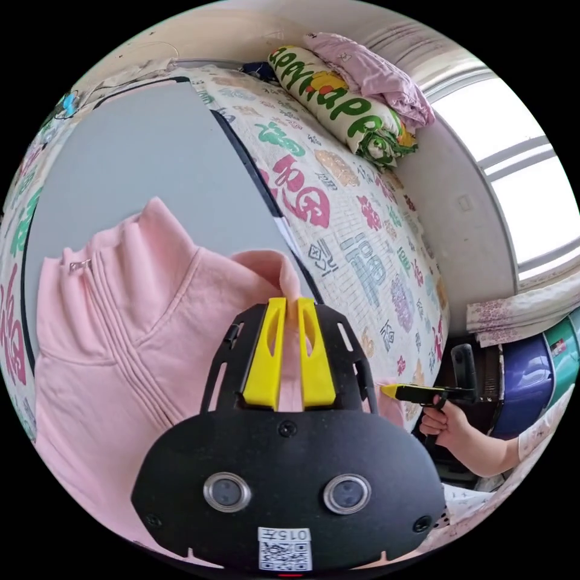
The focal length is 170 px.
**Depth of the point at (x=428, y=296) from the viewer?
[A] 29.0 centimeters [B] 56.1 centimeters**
B

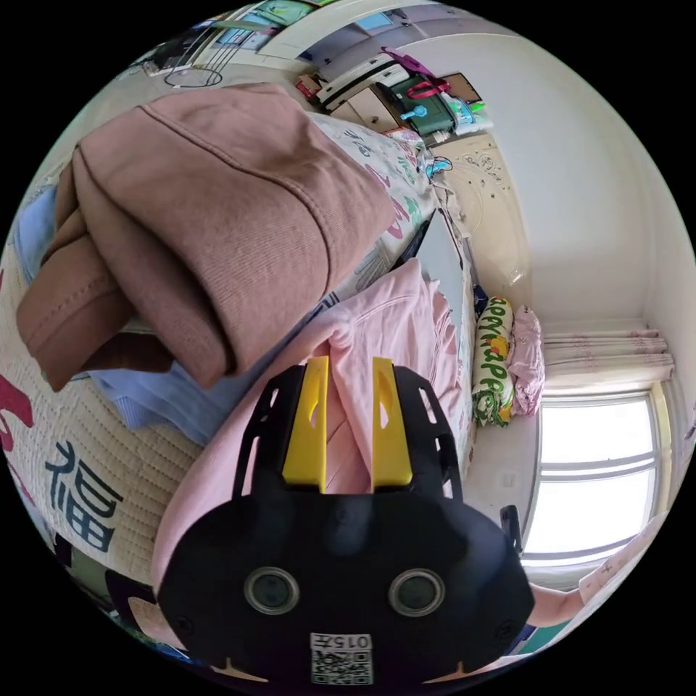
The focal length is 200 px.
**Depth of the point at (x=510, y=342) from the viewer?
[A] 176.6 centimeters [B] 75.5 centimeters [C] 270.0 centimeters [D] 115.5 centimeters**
D

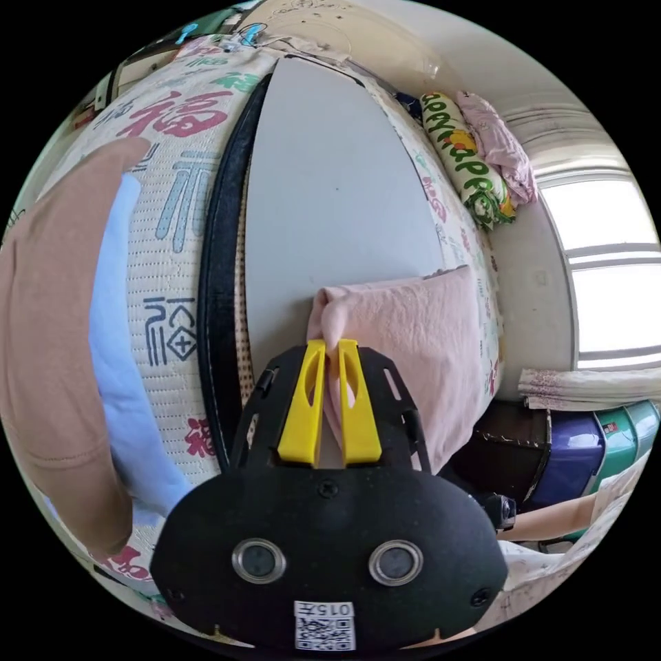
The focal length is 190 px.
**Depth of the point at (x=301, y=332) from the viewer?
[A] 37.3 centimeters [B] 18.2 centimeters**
B

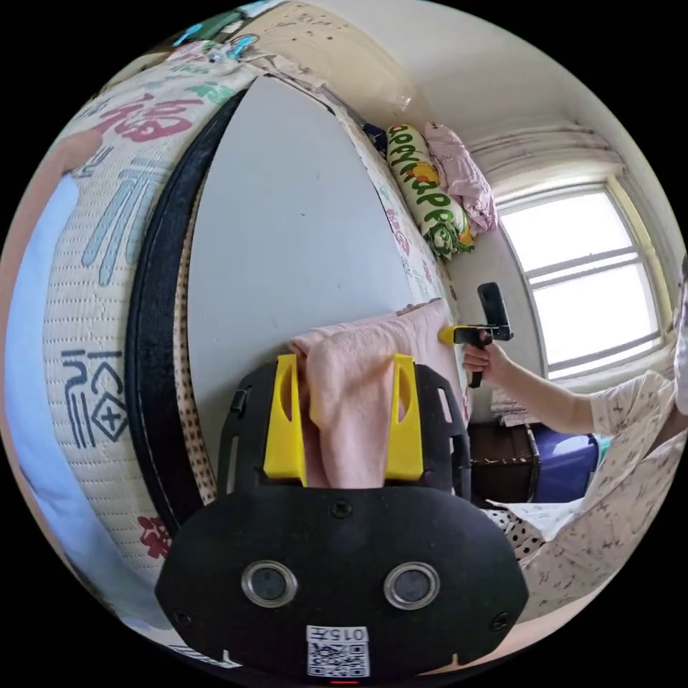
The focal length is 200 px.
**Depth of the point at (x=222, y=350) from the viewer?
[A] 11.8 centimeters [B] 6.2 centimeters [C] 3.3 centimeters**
A

